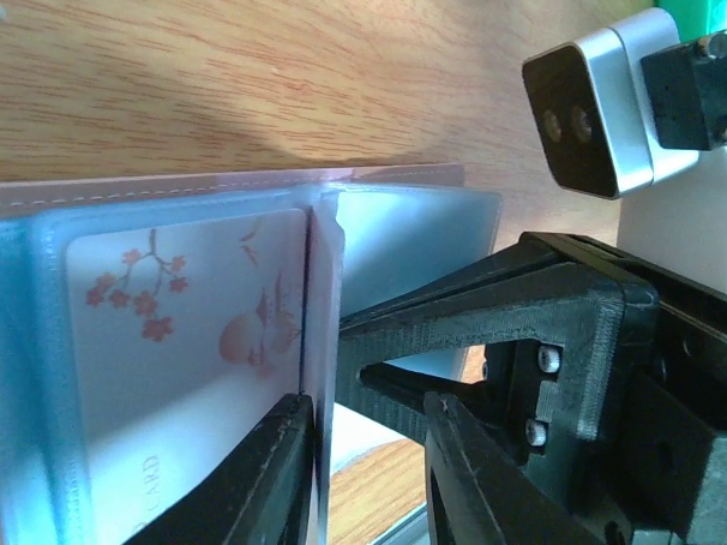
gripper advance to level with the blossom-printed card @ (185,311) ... 1.3 centimetres
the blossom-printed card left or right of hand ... left
